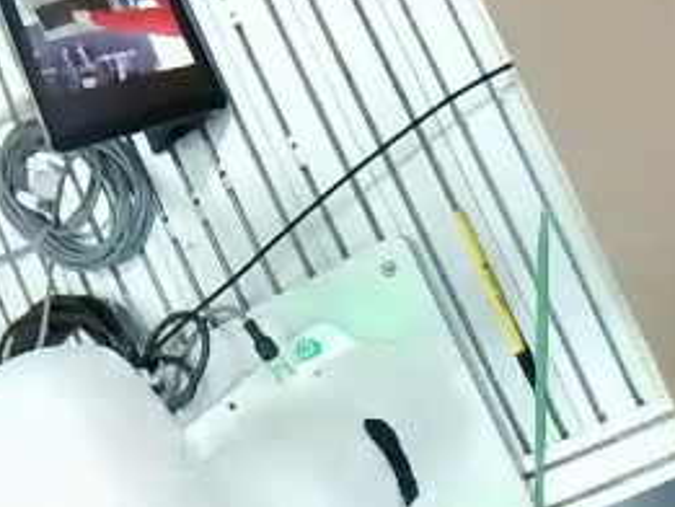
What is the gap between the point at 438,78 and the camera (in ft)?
2.122

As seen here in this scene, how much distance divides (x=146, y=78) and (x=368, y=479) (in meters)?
0.343

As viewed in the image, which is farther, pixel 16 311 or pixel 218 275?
pixel 16 311

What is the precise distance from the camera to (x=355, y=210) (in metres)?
0.671

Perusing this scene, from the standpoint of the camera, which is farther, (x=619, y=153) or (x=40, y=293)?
(x=40, y=293)

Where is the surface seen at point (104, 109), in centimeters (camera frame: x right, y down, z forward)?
(-16.4, -10.2, 63.1)

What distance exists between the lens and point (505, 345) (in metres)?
0.642

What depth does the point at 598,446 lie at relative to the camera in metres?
0.628

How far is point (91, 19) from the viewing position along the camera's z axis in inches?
25.65

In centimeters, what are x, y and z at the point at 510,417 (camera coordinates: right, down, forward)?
(12.3, 11.7, 64.3)

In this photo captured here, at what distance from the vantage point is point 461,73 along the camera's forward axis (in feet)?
2.103

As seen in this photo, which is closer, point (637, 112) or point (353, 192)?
point (637, 112)

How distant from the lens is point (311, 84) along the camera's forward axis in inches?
26.77

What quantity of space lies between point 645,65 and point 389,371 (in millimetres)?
263

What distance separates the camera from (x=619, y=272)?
48.9 cm

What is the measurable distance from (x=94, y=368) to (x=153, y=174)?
15.31 inches

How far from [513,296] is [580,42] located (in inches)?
8.28

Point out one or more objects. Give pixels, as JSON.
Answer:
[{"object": "thin BCB", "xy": [539, 461]}]
